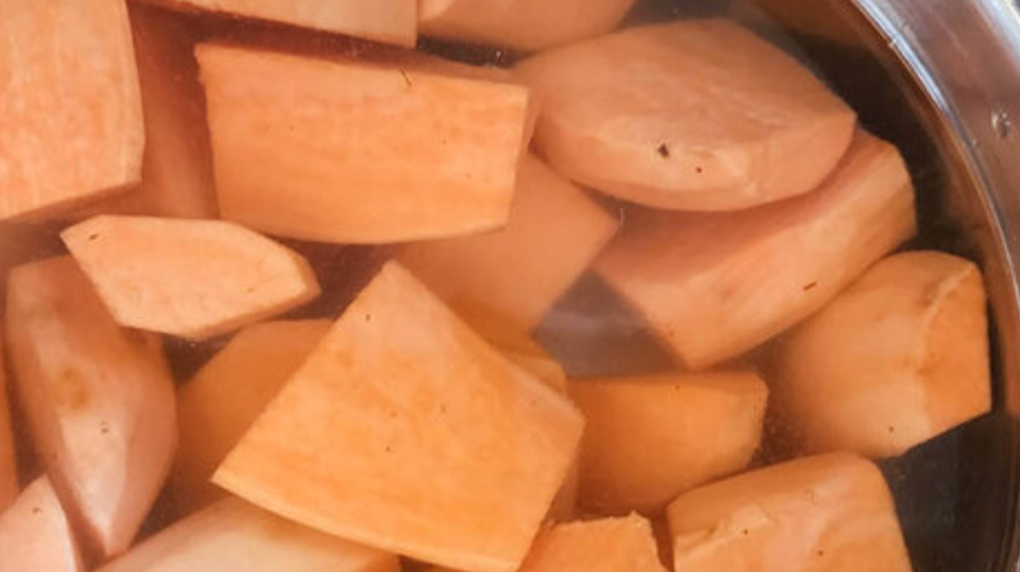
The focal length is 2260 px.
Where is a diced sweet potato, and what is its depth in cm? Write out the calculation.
Position in the image: (409, 435)
Edge pixels: (262, 413), (568, 462)
Span in pixels = √((568 − 262)² + (462 − 413)²) = 310 px
Actual span ≈ 4.6 cm
Distance = focal length × actual span ÷ span in pixels = 2260 × 4.6 ÷ 310 = 33.5 cm
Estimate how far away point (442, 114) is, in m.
0.343
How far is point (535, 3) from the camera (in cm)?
35.9
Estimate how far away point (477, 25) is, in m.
0.357
